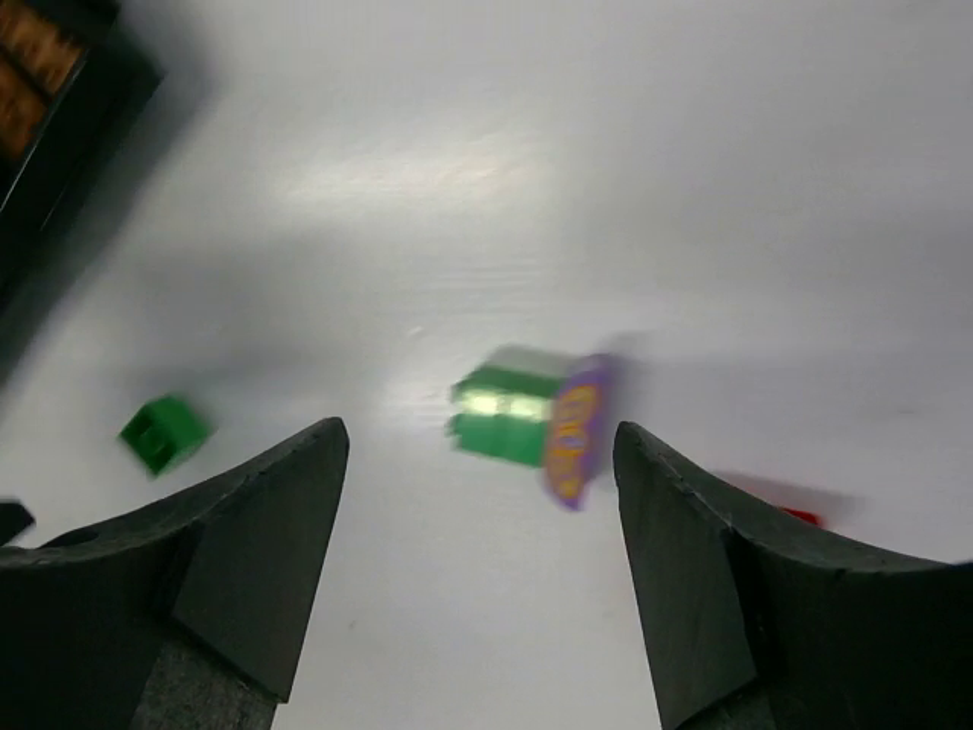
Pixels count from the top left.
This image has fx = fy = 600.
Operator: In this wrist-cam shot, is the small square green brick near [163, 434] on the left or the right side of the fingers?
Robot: Left
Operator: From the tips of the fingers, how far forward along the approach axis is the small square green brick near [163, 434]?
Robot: Around 0.089 m
